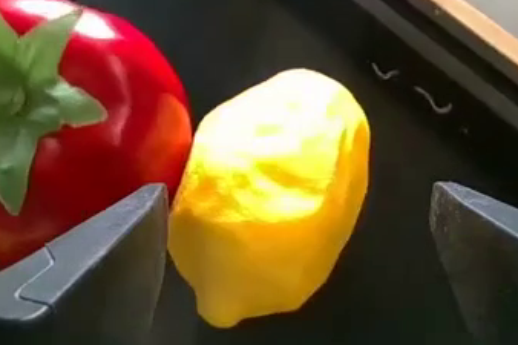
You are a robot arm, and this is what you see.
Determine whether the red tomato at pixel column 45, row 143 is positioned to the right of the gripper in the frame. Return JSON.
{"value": false}
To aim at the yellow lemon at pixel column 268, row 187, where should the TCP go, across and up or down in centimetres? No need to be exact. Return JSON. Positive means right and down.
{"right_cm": -1, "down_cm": 0}
